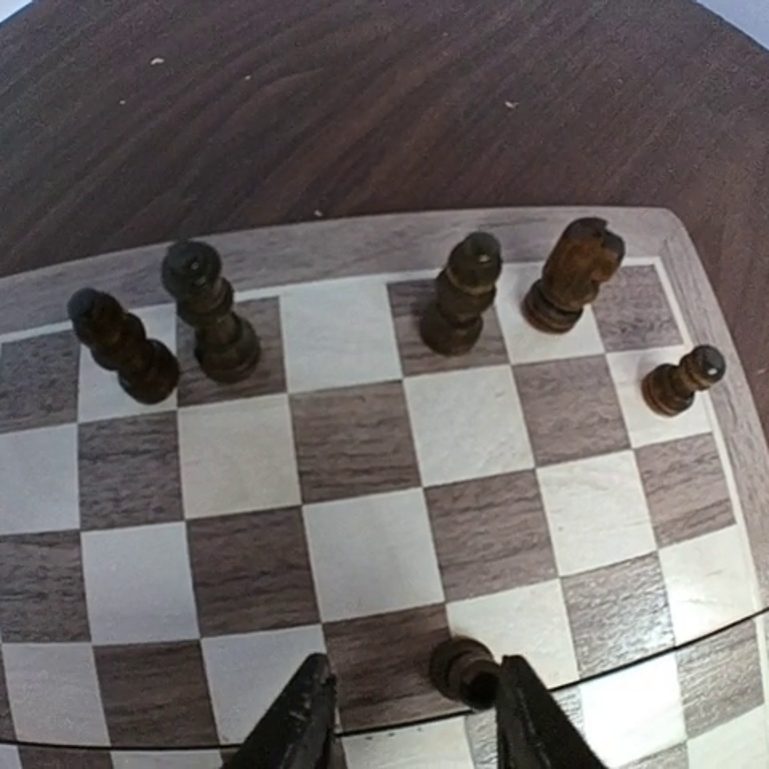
Question: Going 0.48 inches along the direction the fingers point: short of the square wooden chessboard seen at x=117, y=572 still? Reply YES or NO.
Answer: YES.

Question: Lateral shift needed to align the end effector with the square wooden chessboard? (in inches)
Answer: left by 3.0

